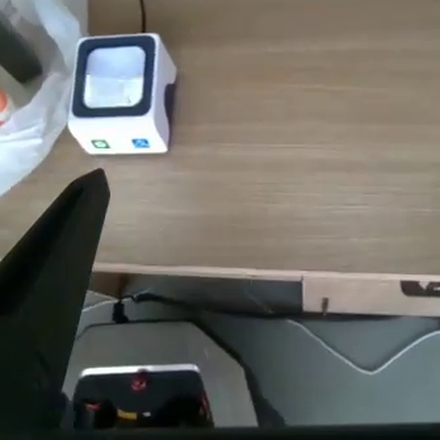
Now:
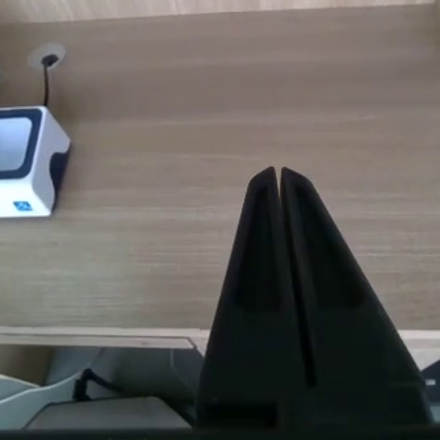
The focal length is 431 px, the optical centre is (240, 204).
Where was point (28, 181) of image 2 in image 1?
[149, 119]
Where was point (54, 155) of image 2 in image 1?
[166, 88]
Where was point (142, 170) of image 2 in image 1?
[257, 103]
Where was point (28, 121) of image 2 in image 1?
[140, 50]
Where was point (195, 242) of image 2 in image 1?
[321, 183]
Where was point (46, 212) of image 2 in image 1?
[163, 149]
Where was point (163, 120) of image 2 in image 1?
[274, 45]
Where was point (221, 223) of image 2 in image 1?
[347, 163]
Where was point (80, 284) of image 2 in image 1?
[207, 225]
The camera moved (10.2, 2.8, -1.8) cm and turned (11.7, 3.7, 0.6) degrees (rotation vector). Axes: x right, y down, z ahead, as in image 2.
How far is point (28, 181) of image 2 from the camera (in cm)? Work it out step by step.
In image 1: (149, 119)
Lens distortion: small
With the camera's turn undone = (149, 119) rotated by (-11.7, -3.7, -0.6) degrees = (121, 209)
Disparity in x = 121 - 28 = 93 px
Pixels from centre = 121 - 240 = -119 px
Depth = (focal length · move right - pixels from centre · move ahead) / disparity = (431 · 10.2 - (-119) · (-1.8)) / 93 = (4396.2 - 214.2) / 93 = 4182 / 93 = 45.0 cm
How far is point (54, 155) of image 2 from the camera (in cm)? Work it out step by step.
In image 1: (166, 88)
Lens distortion: small
With the camera's turn undone = (166, 88) rotated by (-11.7, -3.7, -0.6) degrees = (139, 179)
Disparity in x = 139 - 54 = 85 px
Pixels from centre = 139 - 240 = -101 px
Depth = (focal length · move right - pixels from centre · move ahead) / disparity = (431 · 10.2 - (-101) · (-1.8)) / 85 = (4396.2 - 181.8) / 85 = 4214.4 / 85 = 49.6 cm
